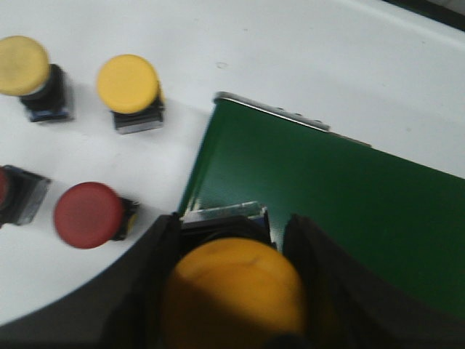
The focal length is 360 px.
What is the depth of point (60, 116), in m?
0.269
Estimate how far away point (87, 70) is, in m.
0.297
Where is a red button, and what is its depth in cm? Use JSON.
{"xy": [88, 218], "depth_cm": 20.7}
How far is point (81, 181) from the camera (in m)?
0.281
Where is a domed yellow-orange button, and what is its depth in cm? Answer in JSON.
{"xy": [25, 67], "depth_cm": 21.7}
